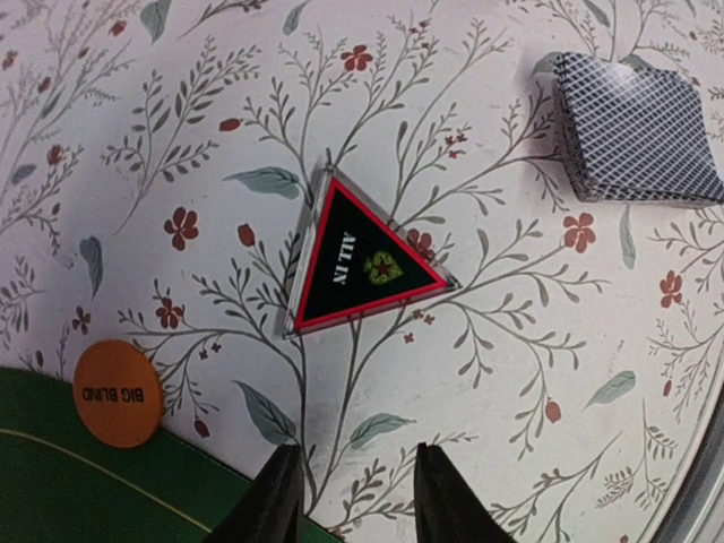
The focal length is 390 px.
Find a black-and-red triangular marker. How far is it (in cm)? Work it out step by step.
Pixel: (362, 258)
Edges: (296, 332), (392, 230)
Span in pixels = √((392 - 296)² + (332 - 230)²) = 140 px
True span ≈ 5.2 cm
Depth = focal length × true span / span in pixels = 390 × 5.2 / 140 = 14.5 cm
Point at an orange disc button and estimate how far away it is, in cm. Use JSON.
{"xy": [117, 393], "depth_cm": 13.9}
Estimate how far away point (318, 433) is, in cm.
14.2
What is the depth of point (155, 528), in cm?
13.7
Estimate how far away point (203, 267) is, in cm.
14.7
